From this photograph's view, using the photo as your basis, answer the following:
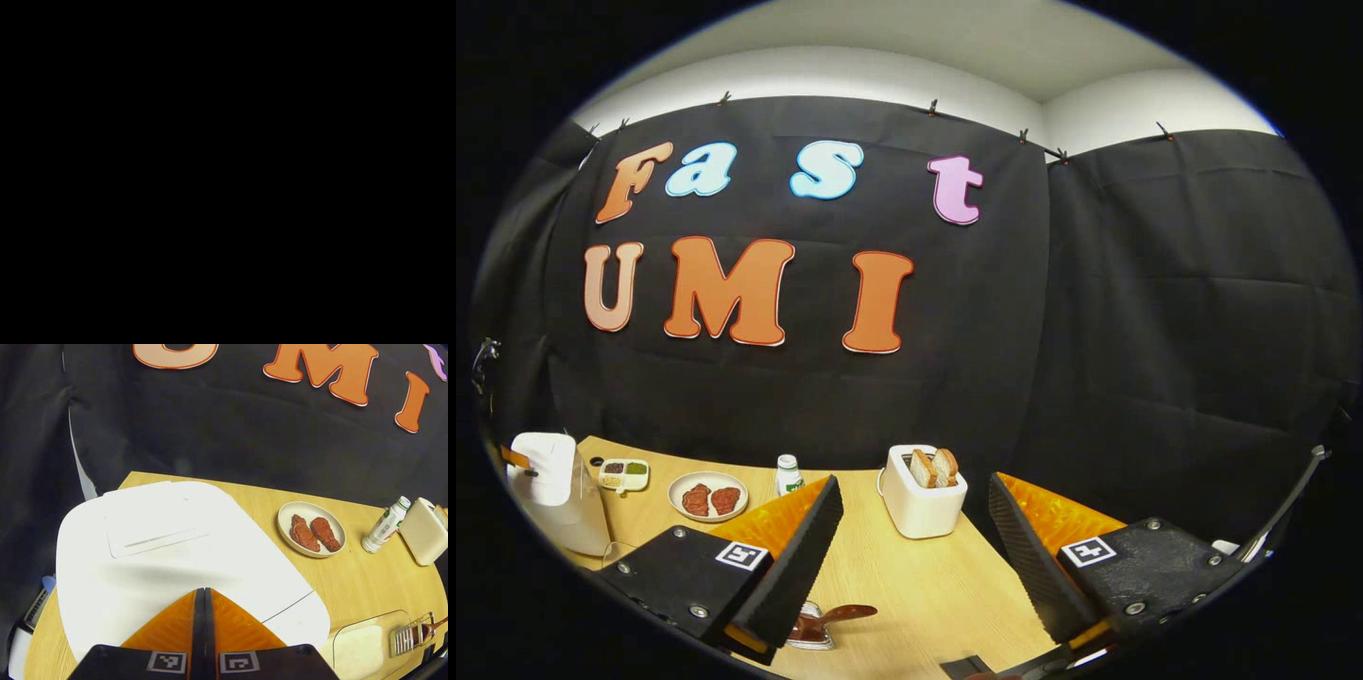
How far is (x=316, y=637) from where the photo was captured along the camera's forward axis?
0.12 metres

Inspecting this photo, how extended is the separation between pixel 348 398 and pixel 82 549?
2.369ft

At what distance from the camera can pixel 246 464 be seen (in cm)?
67.8

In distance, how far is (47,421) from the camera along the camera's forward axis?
0.44 m

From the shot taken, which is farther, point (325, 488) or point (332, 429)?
point (325, 488)

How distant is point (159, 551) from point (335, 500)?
2.144 feet

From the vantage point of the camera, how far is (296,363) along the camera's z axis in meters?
0.41

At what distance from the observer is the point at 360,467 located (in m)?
0.62

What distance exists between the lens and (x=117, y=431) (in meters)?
0.62

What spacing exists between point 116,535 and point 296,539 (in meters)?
0.39

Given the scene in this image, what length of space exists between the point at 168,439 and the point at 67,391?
1.469 ft

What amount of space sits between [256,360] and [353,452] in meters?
0.44

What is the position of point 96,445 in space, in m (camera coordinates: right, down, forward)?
(-0.477, -0.285, 0.651)

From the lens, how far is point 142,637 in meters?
0.08

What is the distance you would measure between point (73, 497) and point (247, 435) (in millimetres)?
754

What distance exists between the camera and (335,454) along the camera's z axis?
0.60 metres

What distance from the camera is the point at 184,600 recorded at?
0.13m

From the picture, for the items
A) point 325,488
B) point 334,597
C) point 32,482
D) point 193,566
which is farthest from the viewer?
point 325,488

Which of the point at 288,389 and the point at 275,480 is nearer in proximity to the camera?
the point at 288,389

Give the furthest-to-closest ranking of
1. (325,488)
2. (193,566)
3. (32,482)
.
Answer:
(325,488) > (32,482) > (193,566)

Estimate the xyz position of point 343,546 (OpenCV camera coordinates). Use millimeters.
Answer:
(295, 96, 447)

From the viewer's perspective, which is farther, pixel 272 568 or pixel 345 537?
pixel 345 537

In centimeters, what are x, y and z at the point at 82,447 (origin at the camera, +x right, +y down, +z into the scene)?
(-54.4, -28.9, 64.1)
